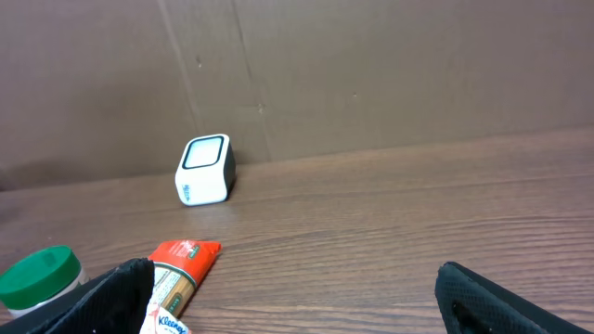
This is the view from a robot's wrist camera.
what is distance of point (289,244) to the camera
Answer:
39.8 cm.
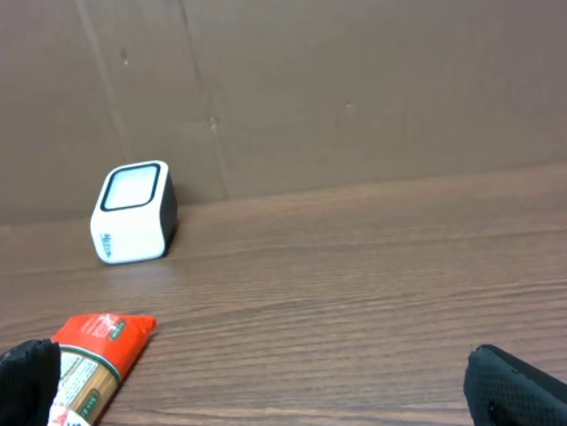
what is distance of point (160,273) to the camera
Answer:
50.1 cm.
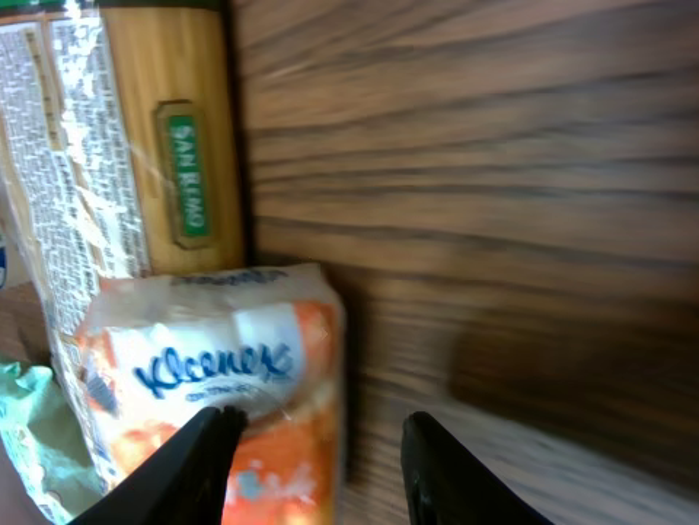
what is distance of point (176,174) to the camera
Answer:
10.4 cm.
